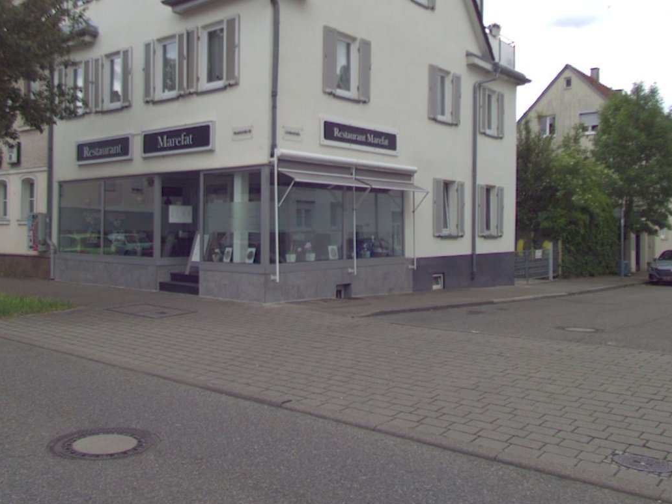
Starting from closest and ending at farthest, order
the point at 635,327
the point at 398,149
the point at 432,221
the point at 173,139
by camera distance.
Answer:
the point at 635,327
the point at 173,139
the point at 398,149
the point at 432,221

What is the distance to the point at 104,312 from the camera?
1154cm

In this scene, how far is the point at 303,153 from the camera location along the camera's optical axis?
12.8 m

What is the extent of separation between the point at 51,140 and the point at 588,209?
64.4ft

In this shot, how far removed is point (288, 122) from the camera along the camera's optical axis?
1271cm

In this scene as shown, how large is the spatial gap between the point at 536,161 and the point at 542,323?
600 inches

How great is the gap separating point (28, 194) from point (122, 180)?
5.21 metres

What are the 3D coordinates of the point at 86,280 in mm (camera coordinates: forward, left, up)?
(16122, 6301, -703)

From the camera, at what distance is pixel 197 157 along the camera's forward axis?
44.5ft

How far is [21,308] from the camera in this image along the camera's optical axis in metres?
11.6

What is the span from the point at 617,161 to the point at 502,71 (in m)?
15.5

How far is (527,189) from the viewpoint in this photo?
25786mm

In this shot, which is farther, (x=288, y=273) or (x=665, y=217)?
(x=665, y=217)

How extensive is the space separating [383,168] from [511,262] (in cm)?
803

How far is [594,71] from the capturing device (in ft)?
136

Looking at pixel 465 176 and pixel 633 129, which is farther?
pixel 633 129

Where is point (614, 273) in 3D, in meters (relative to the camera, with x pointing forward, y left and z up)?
(29.79, -12.37, -0.89)

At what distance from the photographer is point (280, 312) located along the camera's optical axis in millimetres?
11509

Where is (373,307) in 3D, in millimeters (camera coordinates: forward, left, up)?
(12804, -713, -1047)

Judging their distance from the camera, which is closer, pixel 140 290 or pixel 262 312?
pixel 262 312

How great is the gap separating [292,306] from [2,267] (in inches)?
439

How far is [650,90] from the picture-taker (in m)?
30.6

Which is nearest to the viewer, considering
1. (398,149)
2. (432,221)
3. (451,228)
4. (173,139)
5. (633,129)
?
(173,139)
